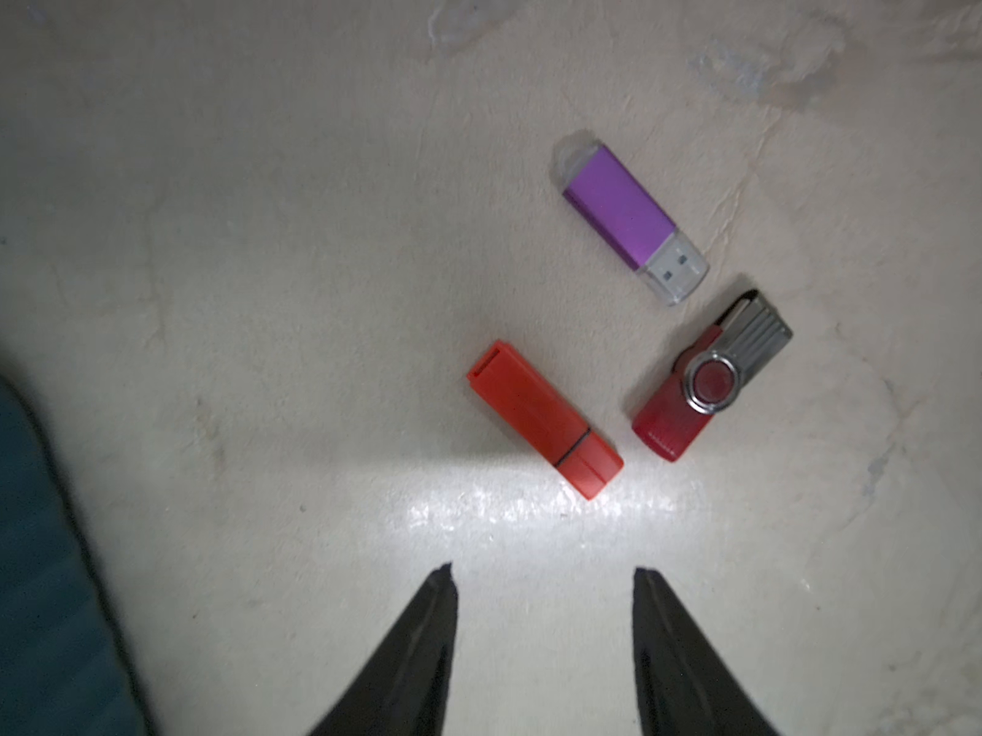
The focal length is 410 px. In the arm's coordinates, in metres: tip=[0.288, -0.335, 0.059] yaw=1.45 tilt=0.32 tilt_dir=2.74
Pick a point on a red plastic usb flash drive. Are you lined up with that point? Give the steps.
Red plastic usb flash drive: pixel (507, 381)
Going straight down, the gripper lands at: (540, 503)
Offset right in the image ≈ -0.010 m
Offset up in the image ≈ 0.039 m
Image right, in the arm's axes = (cos(yaw), sin(yaw)) = (cos(1.45), sin(1.45)) = (0.121, 0.993)
Image up, in the arm's axes = (-sin(yaw), cos(yaw)) = (-0.993, 0.121)
Move = offset right * image right + offset up * image up = -0.010 * (0.121, 0.993) + 0.039 * (-0.993, 0.121) = (-0.040, -0.005) m
Target = tip + move = (0.288, -0.335) + (-0.040, -0.005) = (0.248, -0.340) m
Length of the move = sqrt((-0.040)^2 + (-0.005)^2) = 0.040 m
Lined up (within 0.02 m)? 0.040 >= 0.02, so no
